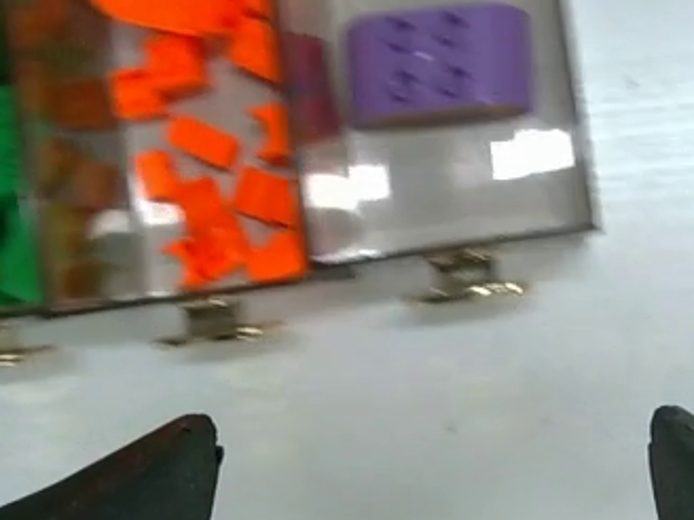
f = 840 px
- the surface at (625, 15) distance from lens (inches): 10.7
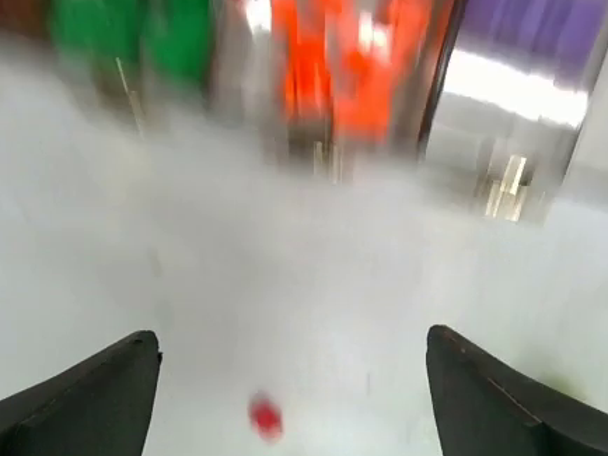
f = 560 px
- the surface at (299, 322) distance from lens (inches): 10.8
